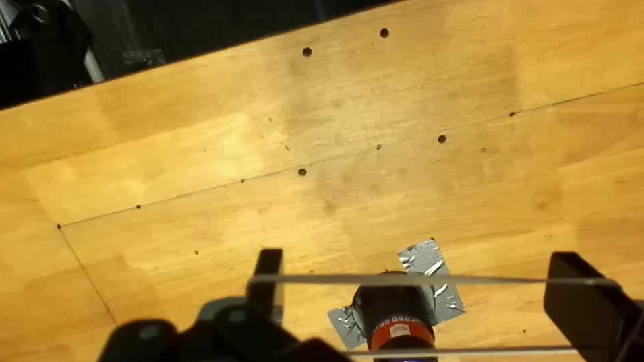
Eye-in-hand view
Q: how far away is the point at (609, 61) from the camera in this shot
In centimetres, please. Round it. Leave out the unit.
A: 51
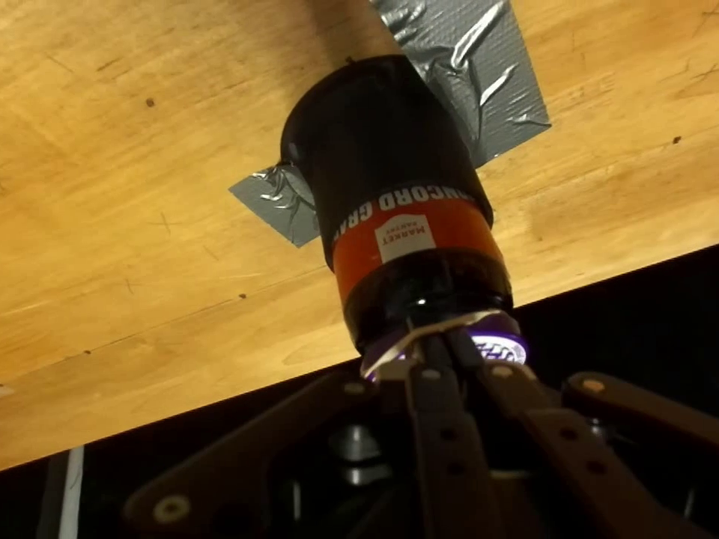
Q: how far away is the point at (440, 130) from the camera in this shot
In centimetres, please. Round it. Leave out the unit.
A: 26
